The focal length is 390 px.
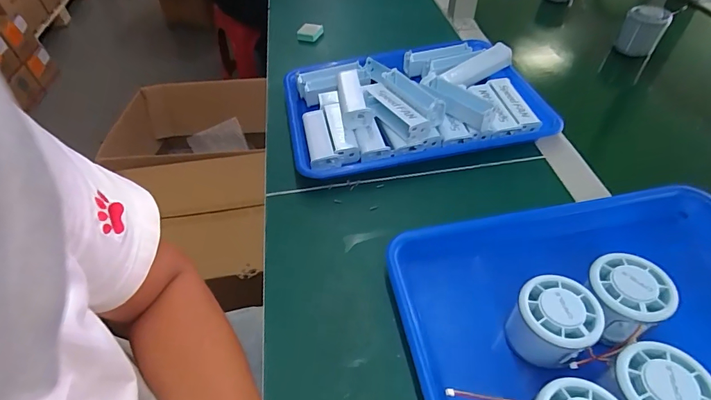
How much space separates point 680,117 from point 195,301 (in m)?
1.14

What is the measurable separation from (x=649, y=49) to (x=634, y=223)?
0.39 metres

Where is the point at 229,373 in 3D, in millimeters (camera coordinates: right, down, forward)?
(-98, 133, 299)

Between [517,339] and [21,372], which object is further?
[517,339]

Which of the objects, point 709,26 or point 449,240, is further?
point 709,26

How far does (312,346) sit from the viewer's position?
35.7 cm

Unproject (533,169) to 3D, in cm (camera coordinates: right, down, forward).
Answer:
(21.7, -3.8, 49.6)

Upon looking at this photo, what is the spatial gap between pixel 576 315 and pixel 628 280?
0.06 metres

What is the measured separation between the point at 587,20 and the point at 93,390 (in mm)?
1617

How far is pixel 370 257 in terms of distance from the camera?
16.27 inches

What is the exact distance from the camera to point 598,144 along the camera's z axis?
1090 millimetres

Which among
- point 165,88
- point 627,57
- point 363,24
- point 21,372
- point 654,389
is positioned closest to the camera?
point 21,372

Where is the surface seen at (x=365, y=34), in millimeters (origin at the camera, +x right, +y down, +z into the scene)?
(26, -481, 1141)

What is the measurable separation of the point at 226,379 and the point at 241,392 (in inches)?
0.58

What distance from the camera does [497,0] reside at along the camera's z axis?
1.15 m

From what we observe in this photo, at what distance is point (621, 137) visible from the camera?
1.06 meters

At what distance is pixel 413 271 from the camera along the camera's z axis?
389mm

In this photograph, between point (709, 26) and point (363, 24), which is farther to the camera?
point (363, 24)

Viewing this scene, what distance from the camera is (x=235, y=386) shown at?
295 mm

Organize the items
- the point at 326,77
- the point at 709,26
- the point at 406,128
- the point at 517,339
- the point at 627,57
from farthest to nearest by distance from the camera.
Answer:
the point at 709,26 → the point at 627,57 → the point at 326,77 → the point at 406,128 → the point at 517,339

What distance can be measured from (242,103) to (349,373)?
1.08m

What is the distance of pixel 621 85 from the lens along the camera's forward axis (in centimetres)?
72.3

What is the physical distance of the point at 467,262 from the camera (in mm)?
404
